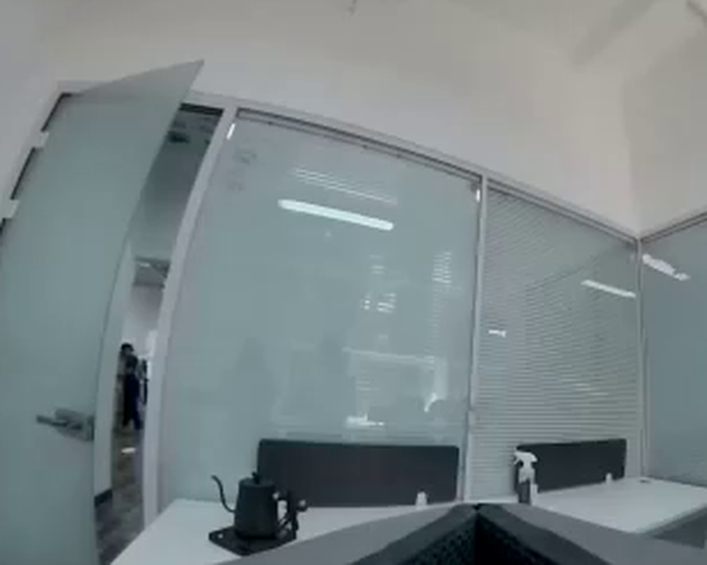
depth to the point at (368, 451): 128.7 cm
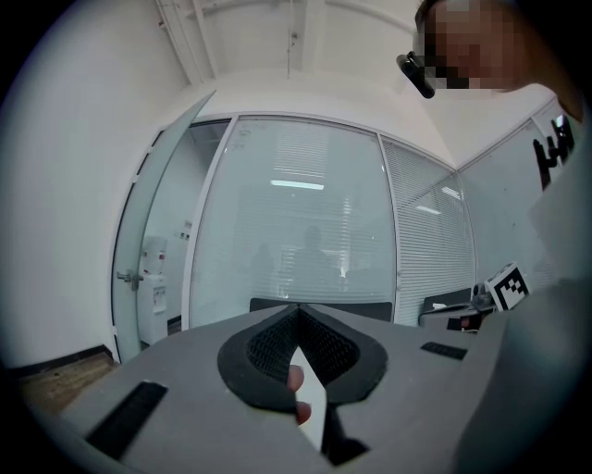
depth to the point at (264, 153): 87.9 cm
